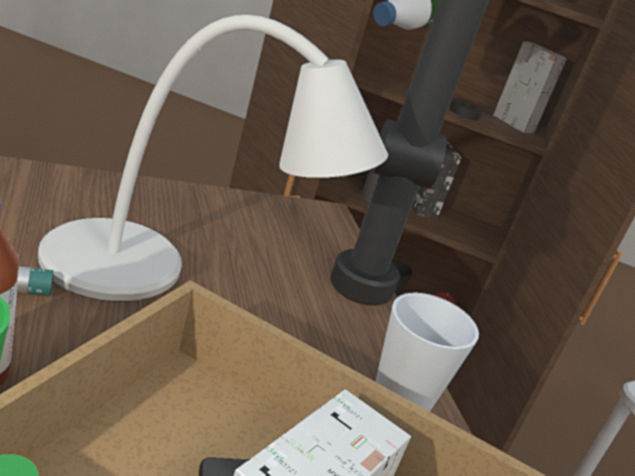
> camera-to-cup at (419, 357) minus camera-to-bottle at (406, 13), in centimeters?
-31
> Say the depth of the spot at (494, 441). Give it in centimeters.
140
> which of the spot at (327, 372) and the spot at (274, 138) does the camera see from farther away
spot at (274, 138)
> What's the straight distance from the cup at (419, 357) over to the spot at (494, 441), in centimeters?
86
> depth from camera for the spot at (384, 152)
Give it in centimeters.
65
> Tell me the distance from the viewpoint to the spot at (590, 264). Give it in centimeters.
119
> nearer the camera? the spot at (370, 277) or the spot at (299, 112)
spot at (299, 112)
